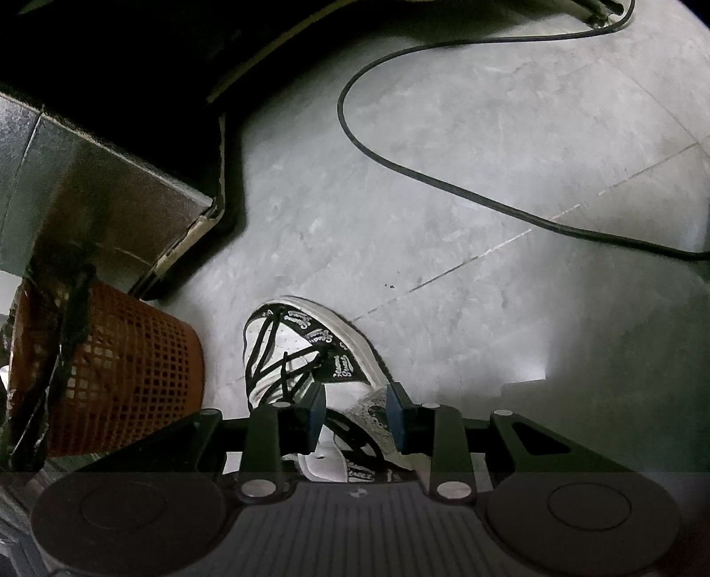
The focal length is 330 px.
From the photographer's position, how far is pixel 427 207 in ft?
1.002

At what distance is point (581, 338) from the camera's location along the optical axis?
21.3 centimetres

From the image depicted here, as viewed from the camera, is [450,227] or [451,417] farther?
[450,227]

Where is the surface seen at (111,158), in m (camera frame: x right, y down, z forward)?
(-0.265, -0.171, 0.253)

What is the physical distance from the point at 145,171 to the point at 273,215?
0.594 ft

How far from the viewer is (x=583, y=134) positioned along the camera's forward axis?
0.234 m

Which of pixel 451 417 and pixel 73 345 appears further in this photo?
pixel 73 345

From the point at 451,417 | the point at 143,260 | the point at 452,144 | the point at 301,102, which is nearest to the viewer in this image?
the point at 451,417

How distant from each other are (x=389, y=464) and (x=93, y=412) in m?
0.307

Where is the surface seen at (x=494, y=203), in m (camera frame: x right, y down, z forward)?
(0.126, -0.102, 0.269)

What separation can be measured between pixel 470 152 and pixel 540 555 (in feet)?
1.126

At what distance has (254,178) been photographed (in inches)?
18.22

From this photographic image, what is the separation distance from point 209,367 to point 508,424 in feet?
1.351

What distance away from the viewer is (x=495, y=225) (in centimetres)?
26.8

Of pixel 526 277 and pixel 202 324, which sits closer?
pixel 526 277

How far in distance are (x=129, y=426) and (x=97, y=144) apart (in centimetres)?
31.8

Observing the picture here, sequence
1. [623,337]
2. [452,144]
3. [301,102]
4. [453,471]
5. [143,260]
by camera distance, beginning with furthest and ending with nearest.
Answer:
[301,102]
[143,260]
[452,144]
[623,337]
[453,471]

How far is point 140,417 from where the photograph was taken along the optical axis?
318 mm

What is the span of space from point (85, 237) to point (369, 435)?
1.426 feet

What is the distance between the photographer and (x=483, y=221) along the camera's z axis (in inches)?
10.79

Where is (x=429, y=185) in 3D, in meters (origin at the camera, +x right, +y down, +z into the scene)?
(0.075, -0.132, 0.309)

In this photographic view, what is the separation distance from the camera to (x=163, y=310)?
51.2cm

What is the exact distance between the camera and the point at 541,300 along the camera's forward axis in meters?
0.236
